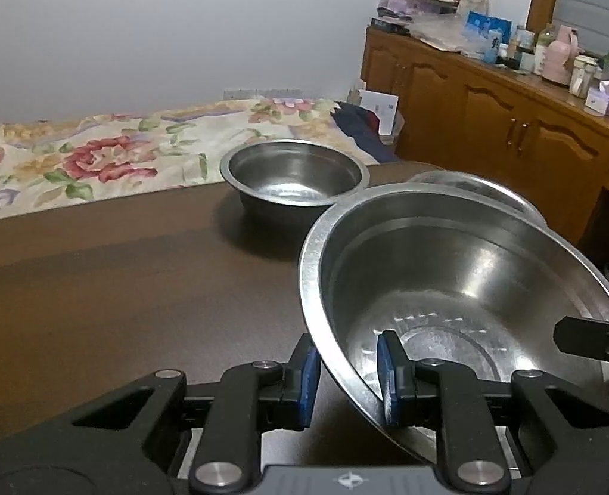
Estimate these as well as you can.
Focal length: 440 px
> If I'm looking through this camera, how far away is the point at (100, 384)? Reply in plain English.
Its depth is about 22.3 centimetres.
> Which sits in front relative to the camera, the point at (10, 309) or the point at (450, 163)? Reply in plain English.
The point at (10, 309) is in front.
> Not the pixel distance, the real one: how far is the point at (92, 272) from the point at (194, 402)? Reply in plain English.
The distance is about 24.3 centimetres.
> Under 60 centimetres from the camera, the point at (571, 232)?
no
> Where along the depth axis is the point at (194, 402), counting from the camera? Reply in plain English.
9.4 centimetres, roughly.
